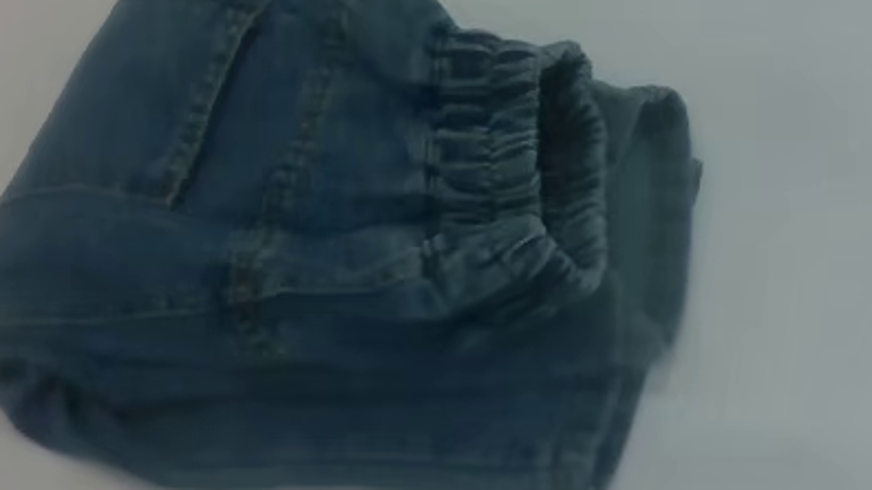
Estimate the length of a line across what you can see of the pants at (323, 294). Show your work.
Physical size ≈ 18.5 cm
Edges: (247, 488), (438, 4)
Size in pixels = √((438 − 247)² + (488 − 4)²) = 520 px
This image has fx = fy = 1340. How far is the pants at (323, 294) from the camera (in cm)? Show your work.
Depth = focal length × physical size / size in pixels = 1340 × 18.5 / 520 = 47.7 cm
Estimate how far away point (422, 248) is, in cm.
43.4
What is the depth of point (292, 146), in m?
0.463
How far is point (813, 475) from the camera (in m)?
0.483
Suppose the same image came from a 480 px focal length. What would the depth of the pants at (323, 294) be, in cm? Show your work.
Depth = focal length × physical size / size in pixels = 480 × 18.5 / 520 = 17.1 cm
